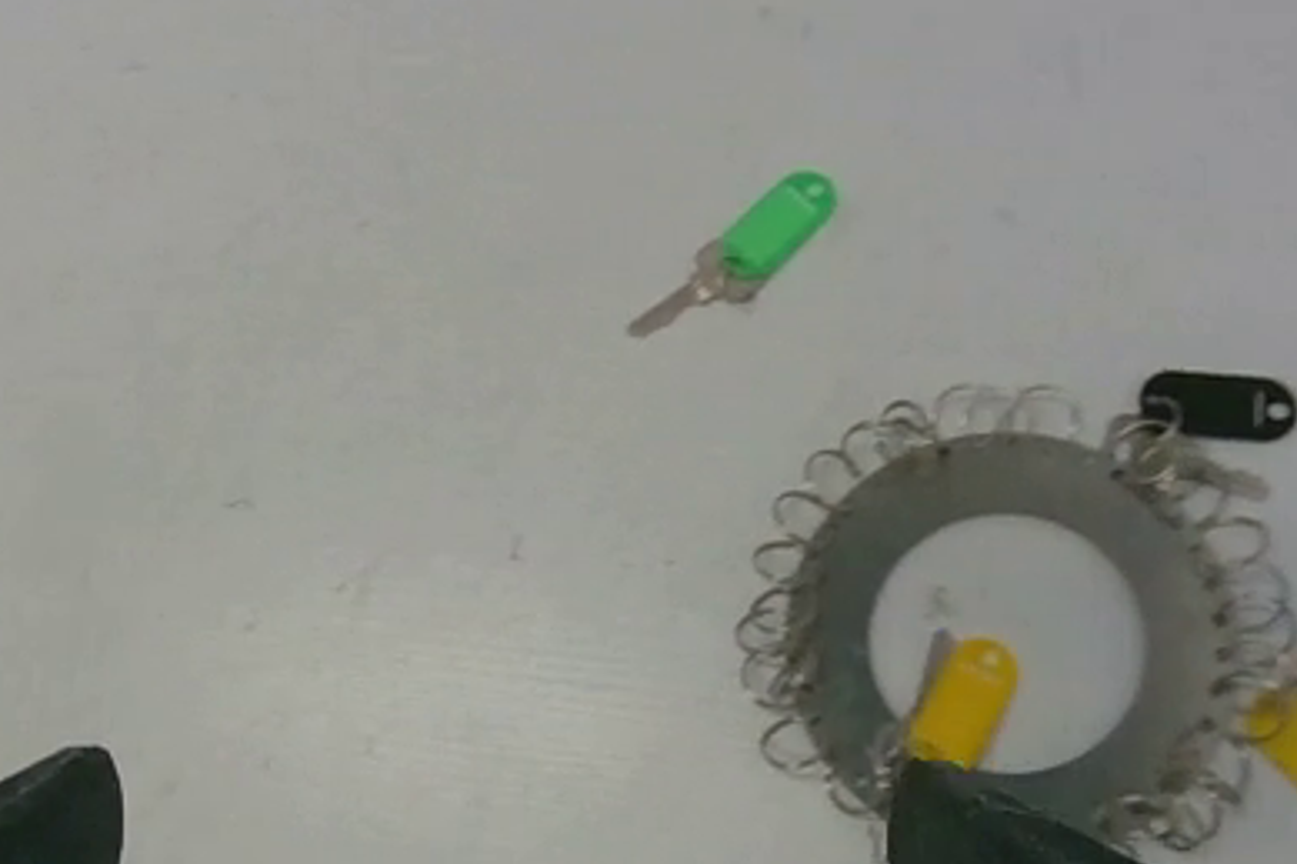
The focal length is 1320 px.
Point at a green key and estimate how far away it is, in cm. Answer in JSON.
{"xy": [798, 201], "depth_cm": 46.4}
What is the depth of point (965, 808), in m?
0.125
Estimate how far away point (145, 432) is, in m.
0.505
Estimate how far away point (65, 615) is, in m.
0.496
